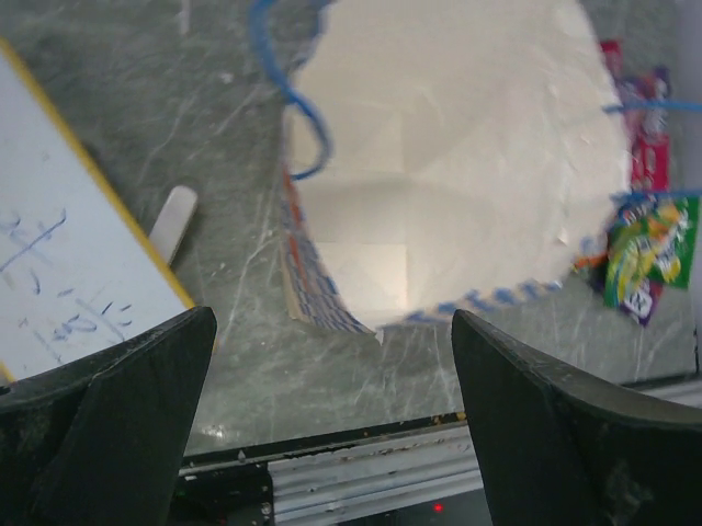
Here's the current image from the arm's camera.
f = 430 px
Query: what is distance of the paper bag located at 461,164 to the camera
Answer in a sentence.
Result: The range from the camera to the paper bag located at 461,164 is 50.2 cm.
Query: Work out how far the small white stick is from the camera's viewpoint. Answer in a sentence.
Result: The depth at the small white stick is 44.3 cm.
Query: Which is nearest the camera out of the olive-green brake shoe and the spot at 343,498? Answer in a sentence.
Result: I can't tell, because I don't see any olive-green brake shoe.
Query: Depth estimate for the spot at 384,466, please. Answer in a sentence.
Result: The image puts the spot at 384,466 at a depth of 54.8 cm.
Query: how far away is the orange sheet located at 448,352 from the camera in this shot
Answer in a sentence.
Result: This photo doesn't show any orange sheet.
Query: Out of the spot at 317,434 and the spot at 176,240, which is closer in? Answer in a sentence.
Result: Of the spot at 176,240 and the spot at 317,434, the one nearer the lens is the spot at 176,240.
